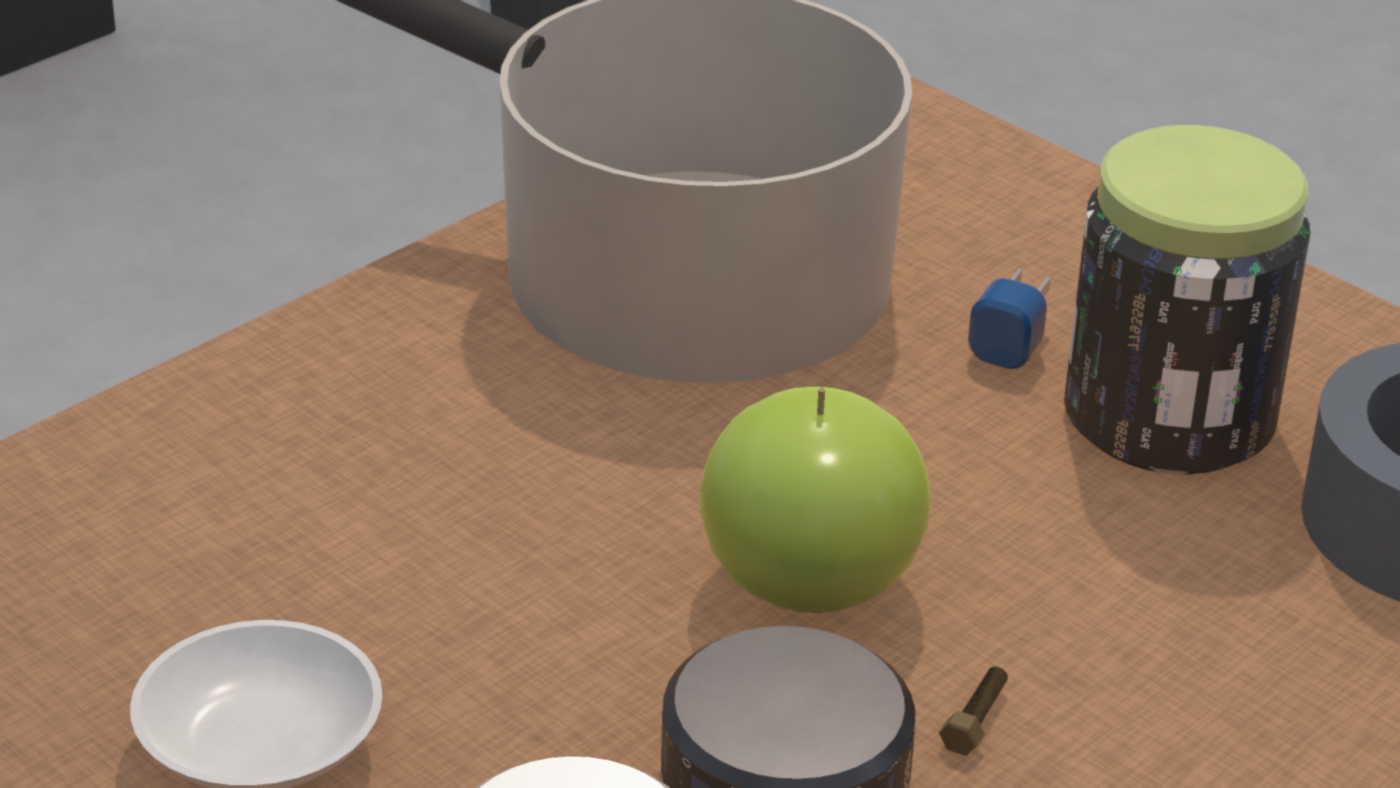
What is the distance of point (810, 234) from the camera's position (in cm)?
114.6

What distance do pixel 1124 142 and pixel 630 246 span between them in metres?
0.198

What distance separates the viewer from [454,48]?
122.4cm

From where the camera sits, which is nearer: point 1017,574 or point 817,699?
point 817,699

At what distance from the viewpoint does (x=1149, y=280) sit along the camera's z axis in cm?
108.0

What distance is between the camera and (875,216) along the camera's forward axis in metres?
1.171

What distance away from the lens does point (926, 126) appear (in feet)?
4.436

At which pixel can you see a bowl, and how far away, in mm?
(256, 704), 1001 mm

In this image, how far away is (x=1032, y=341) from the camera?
118.0cm

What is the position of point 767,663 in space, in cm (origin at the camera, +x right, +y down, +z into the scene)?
(2.3, 9.2, 97.8)

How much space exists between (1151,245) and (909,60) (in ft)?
7.491

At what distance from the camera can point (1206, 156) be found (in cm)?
110.6

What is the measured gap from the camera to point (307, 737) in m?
0.988

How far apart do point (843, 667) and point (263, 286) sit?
2.002 meters

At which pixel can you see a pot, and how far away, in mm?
[691, 119], 1290 mm

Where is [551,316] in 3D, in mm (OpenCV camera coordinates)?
(-61, -32, 1189)

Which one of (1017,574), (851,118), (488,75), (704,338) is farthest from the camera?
(488,75)

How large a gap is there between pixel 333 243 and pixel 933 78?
75.1 centimetres

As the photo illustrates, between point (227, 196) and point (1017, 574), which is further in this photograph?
point (227, 196)
